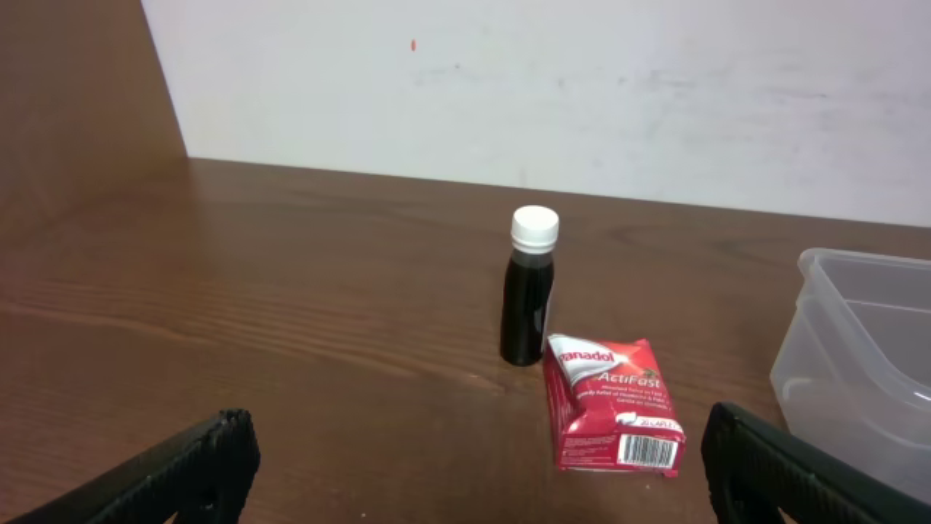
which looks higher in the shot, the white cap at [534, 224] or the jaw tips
The white cap at [534, 224] is higher in the shot.
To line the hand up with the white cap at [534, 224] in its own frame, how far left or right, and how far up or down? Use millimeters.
Move 41 mm right and 37 mm down.
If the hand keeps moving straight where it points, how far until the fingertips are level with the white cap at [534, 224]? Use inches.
Around 8.1 in forward.
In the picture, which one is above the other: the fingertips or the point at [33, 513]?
The fingertips appear above the point at [33, 513] in the picture.
